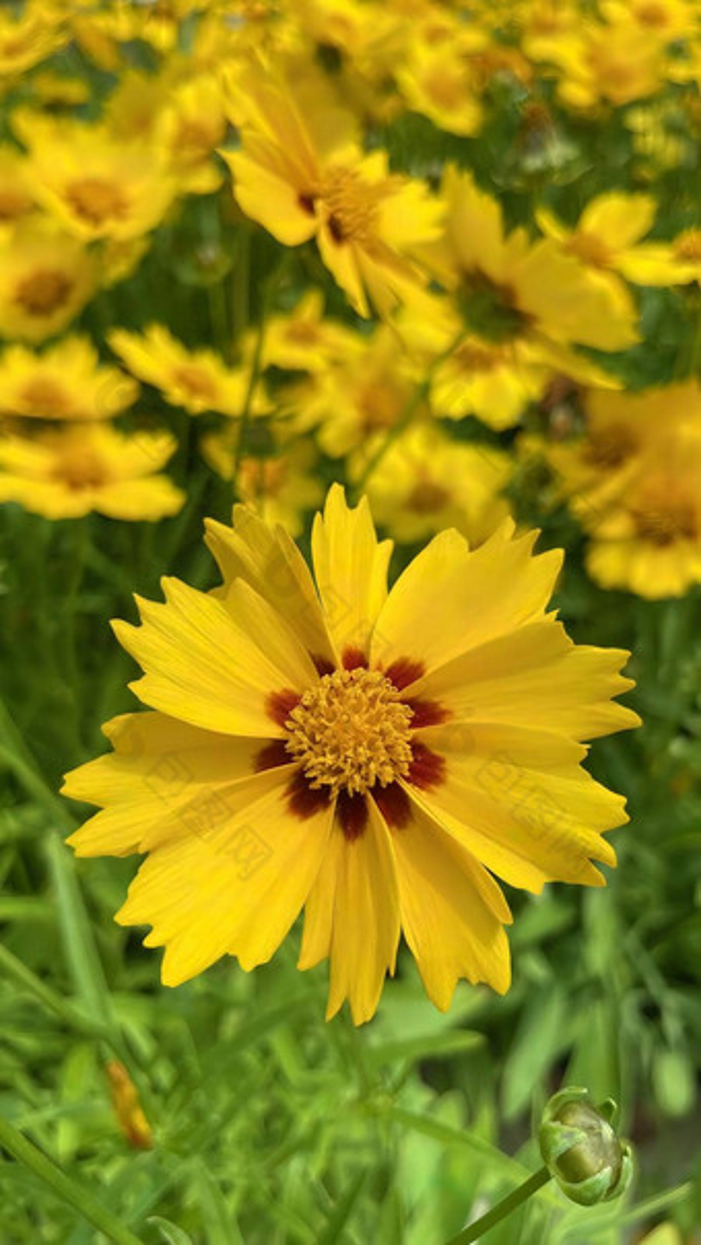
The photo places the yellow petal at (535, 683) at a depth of 0.15 m.
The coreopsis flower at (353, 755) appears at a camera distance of 0.15 m.
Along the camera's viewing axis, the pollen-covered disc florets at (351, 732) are 0.15 m out.
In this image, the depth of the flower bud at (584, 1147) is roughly 0.14 m.
